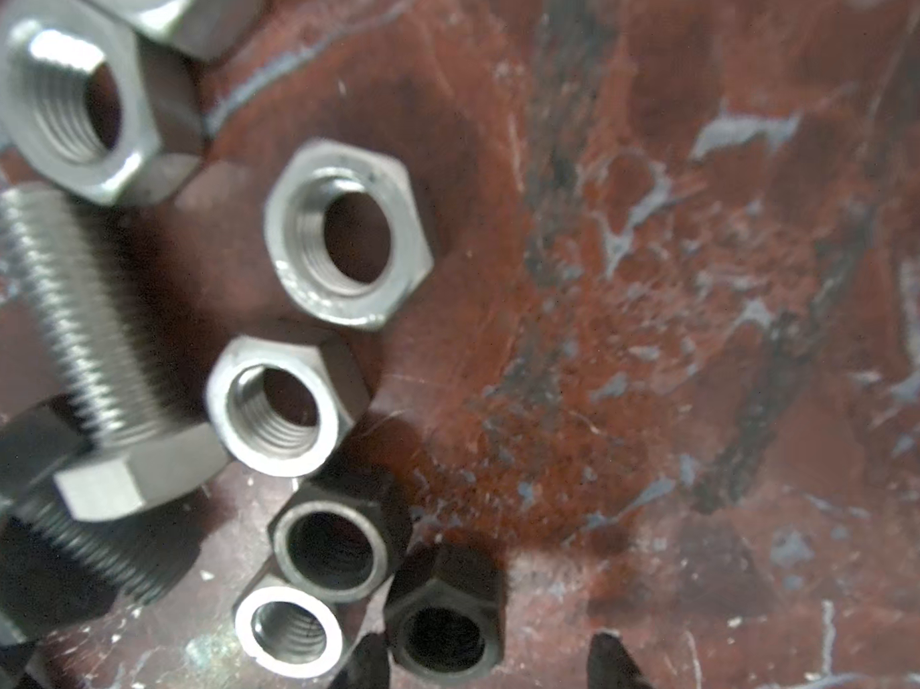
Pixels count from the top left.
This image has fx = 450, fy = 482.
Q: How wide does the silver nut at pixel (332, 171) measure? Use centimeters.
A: 2.5 cm
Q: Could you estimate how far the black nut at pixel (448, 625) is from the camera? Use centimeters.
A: 9.9 cm
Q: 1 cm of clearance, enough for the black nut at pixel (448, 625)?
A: no
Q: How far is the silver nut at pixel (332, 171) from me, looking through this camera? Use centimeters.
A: 6.4 cm
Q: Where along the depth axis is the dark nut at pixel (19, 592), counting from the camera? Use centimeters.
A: 8.6 cm
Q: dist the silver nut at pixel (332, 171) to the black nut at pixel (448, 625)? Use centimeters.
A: 8.6 cm
